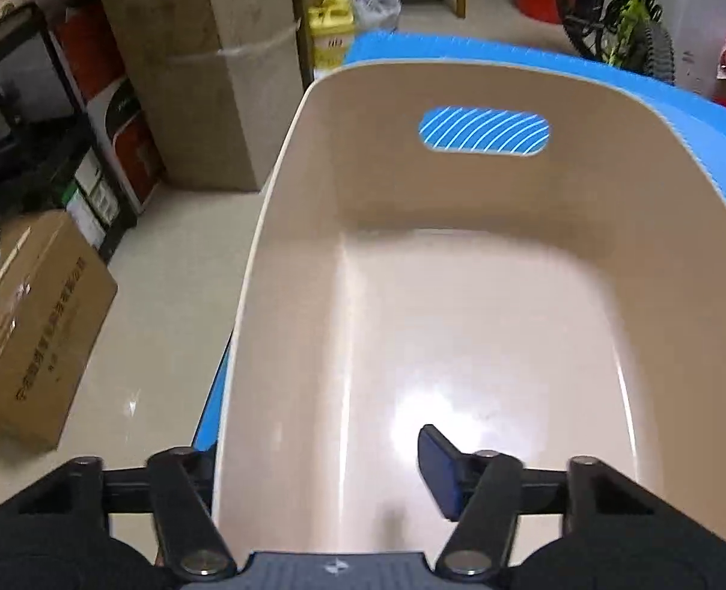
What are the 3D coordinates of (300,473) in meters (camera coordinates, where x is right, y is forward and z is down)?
(-0.026, 0.177, 0.075)

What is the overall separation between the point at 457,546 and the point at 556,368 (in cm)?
20.5

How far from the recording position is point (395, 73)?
22.5 centimetres

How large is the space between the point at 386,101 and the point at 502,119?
20.6 centimetres

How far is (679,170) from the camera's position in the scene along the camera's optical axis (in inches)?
7.47

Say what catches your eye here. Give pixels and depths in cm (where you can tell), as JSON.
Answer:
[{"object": "blue mat", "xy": [710, 130]}, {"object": "beige bin", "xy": [458, 305], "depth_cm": 27.0}]

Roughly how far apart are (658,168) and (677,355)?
0.338 ft

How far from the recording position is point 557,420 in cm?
22.2

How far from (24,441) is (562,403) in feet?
2.798

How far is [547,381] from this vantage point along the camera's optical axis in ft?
0.775

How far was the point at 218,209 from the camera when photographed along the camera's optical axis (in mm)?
1006

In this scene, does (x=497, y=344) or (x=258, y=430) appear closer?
(x=258, y=430)

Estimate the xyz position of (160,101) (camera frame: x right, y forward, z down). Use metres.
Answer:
(-0.429, 0.838, -0.426)

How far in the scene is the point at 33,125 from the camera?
2.449ft

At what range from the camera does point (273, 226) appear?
0.521 feet

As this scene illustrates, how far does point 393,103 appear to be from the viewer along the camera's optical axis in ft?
0.784

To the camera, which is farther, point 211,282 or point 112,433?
point 211,282

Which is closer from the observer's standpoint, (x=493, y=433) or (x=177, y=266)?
(x=493, y=433)
